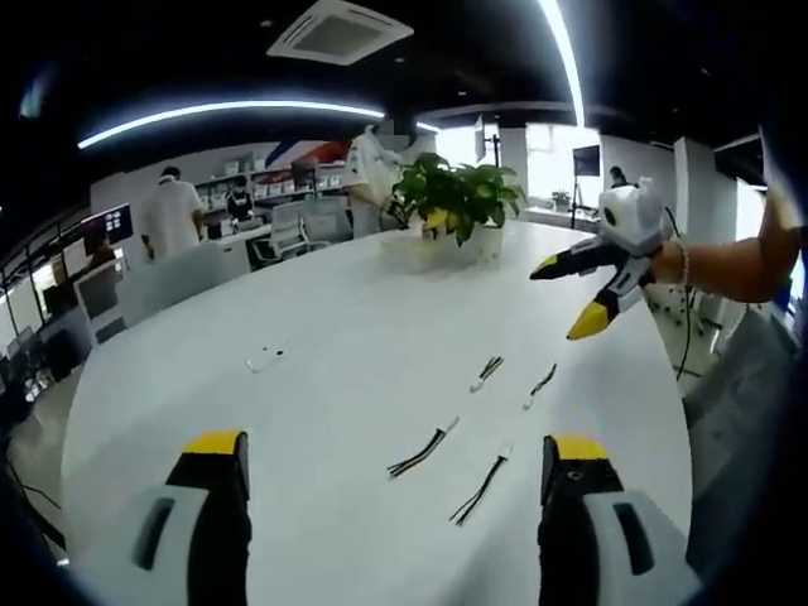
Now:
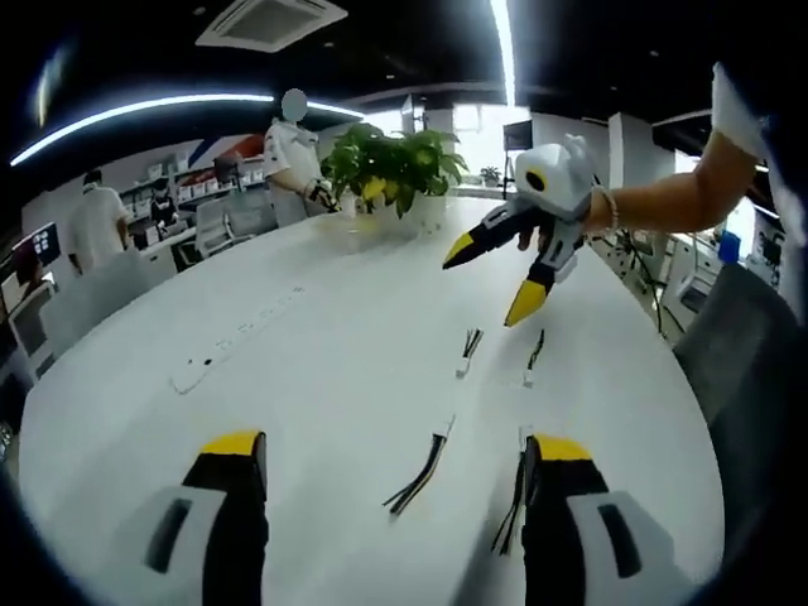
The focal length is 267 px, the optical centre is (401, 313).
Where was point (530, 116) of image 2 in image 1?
[599, 140]
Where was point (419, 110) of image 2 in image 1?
[492, 129]
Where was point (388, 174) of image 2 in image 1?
[450, 206]
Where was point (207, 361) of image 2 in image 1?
[279, 352]
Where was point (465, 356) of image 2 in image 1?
[481, 376]
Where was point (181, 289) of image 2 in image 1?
[256, 287]
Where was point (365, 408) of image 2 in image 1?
[394, 403]
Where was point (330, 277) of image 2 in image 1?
[390, 295]
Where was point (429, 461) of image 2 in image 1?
[427, 447]
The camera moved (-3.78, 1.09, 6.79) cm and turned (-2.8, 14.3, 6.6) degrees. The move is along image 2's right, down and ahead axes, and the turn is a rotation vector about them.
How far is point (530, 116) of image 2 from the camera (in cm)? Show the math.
Match in image 1: (599, 140)
Lens distortion: too large to triangulate
Depth by eye ≈ 364.5 cm
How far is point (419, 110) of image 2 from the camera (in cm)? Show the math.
Match in image 1: (492, 129)
Lens distortion: too large to triangulate
Depth by eye ≈ 434.0 cm
